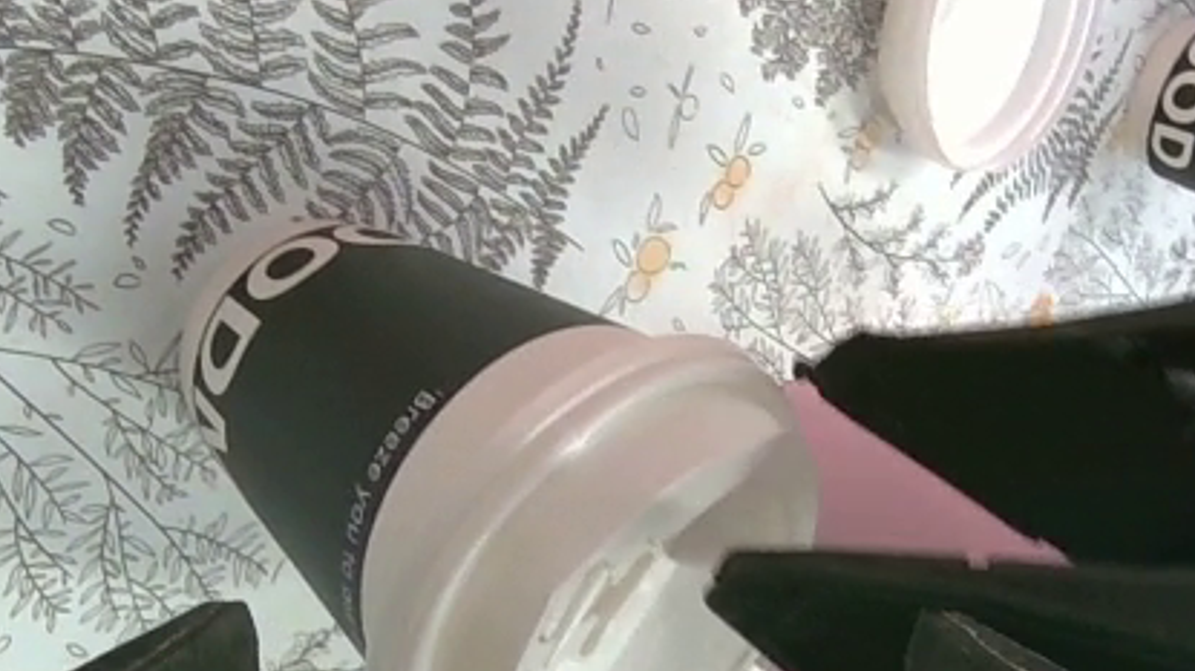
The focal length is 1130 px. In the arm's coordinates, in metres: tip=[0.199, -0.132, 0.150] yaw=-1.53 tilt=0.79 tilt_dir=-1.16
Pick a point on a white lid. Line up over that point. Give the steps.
White lid: at (548, 646)
Where the gripper would land: (477, 558)
Gap right in the picture ~ 0.005 m
Gap up in the picture ~ -0.012 m
Picture right, in the arm's axes = (cos(yaw), sin(yaw)) = (cos(-1.53), sin(-1.53)) = (0.041, -0.999)
Picture up, in the arm's axes = (-sin(yaw), cos(yaw)) = (0.999, 0.041)
Move = gap right * picture right + gap up * picture up = 0.005 * (0.041, -0.999) + (-0.012) * (0.999, 0.041) = (-0.012, -0.005) m
Goal = tip + move = (0.199, -0.132) + (-0.012, -0.005) = (0.187, -0.137) m
Length of the move = sqrt((-0.012)**2 + (-0.005)**2) = 0.013 m
Lined up already (within 0.02 m)? 0.013 < 0.02, so yes
